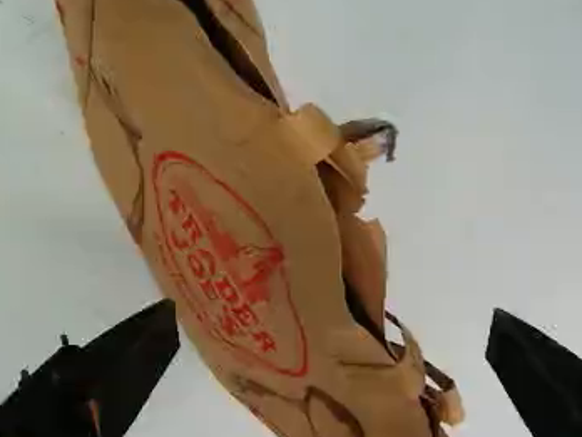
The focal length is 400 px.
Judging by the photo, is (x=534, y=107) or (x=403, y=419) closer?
(x=403, y=419)

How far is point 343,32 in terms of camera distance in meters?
0.481

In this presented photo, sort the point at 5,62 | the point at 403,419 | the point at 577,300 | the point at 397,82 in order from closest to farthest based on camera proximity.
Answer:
the point at 403,419, the point at 5,62, the point at 397,82, the point at 577,300

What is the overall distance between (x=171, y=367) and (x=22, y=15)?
373 mm

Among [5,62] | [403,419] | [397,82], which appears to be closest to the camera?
[403,419]

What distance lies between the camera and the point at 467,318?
1.804 feet

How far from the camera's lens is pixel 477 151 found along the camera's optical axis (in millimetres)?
538

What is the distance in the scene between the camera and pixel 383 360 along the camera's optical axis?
156 mm

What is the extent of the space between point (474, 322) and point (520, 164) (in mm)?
240

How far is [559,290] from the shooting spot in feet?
1.940

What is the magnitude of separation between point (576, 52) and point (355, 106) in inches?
14.86

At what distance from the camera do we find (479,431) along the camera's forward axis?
22.33 inches

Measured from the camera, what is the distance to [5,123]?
400 millimetres

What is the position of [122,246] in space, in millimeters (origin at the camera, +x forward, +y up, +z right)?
(432, -31, -172)

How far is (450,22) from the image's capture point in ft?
1.690

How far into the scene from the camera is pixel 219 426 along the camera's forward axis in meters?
0.467

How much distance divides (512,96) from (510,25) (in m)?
0.095

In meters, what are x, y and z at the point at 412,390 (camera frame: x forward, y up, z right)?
(0.157, -0.071, 0.050)

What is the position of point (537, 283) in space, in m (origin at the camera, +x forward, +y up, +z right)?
(0.579, -0.101, 0.380)

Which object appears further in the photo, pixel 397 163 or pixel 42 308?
pixel 397 163

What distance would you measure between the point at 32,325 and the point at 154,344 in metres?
0.319

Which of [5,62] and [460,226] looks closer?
[5,62]

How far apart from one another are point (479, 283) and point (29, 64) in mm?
584
